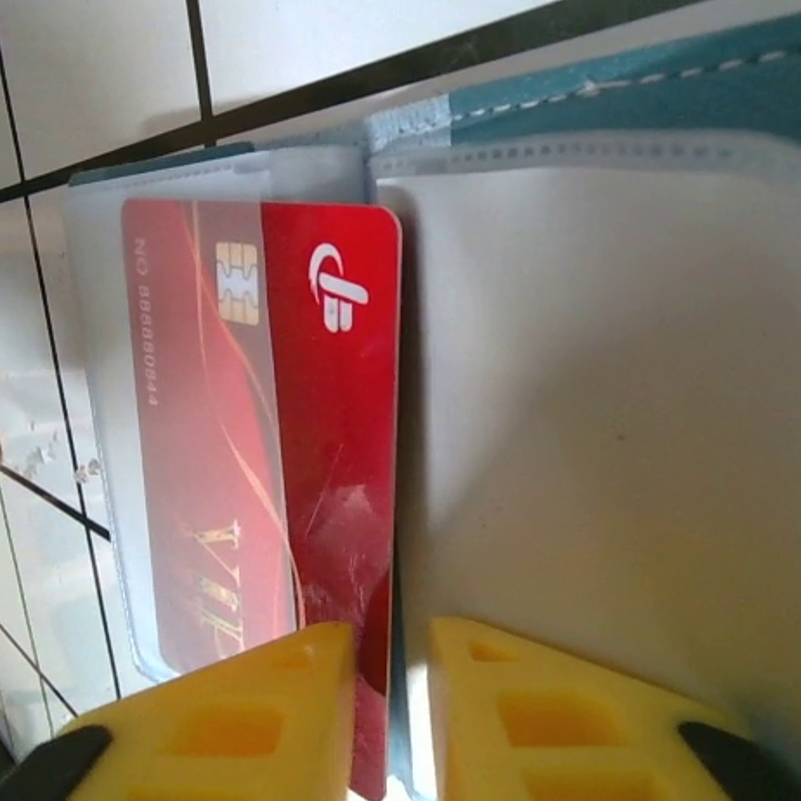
**Hey, is the red credit card at (267, 304) within 0.9 inches of your fingertips right now?**
no

